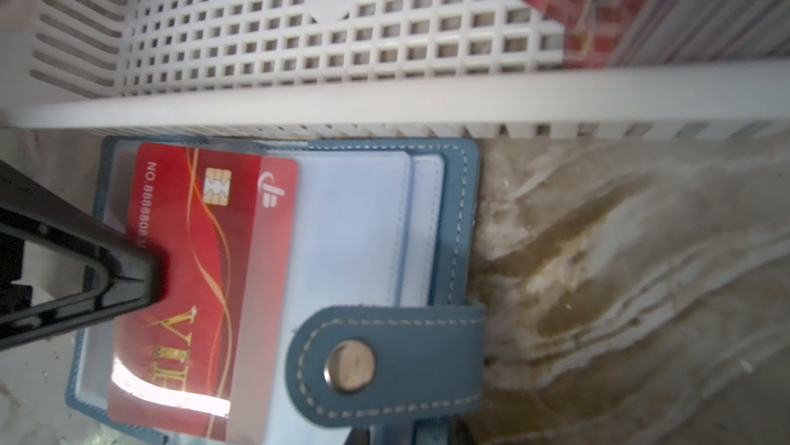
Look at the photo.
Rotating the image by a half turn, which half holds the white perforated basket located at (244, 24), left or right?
right
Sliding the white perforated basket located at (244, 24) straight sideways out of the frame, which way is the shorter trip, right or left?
left
